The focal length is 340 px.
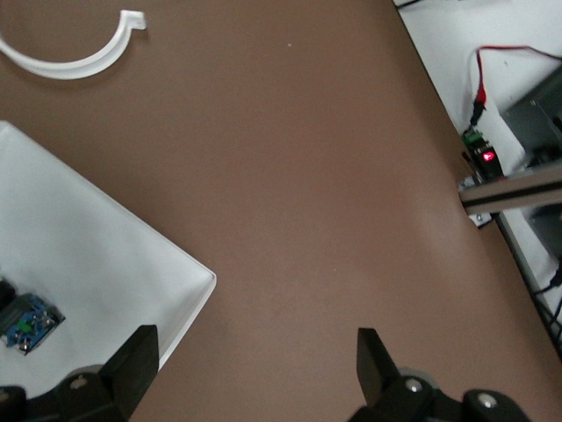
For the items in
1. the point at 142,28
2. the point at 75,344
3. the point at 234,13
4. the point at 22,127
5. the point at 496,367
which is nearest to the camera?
the point at 75,344

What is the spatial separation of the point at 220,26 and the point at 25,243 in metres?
0.346

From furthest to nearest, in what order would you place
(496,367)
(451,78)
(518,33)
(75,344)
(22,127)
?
(518,33) → (451,78) → (496,367) → (22,127) → (75,344)

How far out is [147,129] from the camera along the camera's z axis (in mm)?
398

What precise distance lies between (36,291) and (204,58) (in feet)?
1.062

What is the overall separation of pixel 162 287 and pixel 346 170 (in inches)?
10.92

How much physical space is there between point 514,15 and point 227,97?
512mm

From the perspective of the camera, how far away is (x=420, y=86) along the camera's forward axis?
1.686 ft

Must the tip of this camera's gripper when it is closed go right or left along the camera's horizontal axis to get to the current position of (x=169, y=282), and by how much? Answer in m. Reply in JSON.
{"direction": "left", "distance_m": 0.107}

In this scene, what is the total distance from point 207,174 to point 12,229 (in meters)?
0.199

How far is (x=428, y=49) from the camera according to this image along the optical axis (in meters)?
0.523

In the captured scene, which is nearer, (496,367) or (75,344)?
(75,344)

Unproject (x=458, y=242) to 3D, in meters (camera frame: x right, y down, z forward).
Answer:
(0.259, 0.044, 0.498)

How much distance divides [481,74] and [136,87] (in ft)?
1.696

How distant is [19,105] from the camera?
374 millimetres

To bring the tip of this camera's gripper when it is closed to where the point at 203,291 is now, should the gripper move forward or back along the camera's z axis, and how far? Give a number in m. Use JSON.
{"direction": "forward", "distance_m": 0.193}

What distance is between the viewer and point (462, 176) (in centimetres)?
51.2

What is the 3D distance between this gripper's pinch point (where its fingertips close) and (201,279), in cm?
21.0

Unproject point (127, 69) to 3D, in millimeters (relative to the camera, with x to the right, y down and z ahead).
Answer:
(-187, -172, 406)

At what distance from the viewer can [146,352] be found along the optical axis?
5.40 inches

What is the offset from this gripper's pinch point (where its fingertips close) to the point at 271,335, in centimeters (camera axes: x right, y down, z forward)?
(-0.4, 9.4, 26.0)

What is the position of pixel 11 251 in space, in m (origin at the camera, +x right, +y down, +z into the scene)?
(-0.255, 0.036, 0.316)

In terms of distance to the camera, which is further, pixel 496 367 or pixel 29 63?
pixel 496 367

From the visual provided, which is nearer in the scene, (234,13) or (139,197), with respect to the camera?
(139,197)

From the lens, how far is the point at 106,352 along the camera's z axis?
32.7 cm

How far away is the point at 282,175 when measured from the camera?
0.440 meters

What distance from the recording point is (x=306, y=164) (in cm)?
45.2
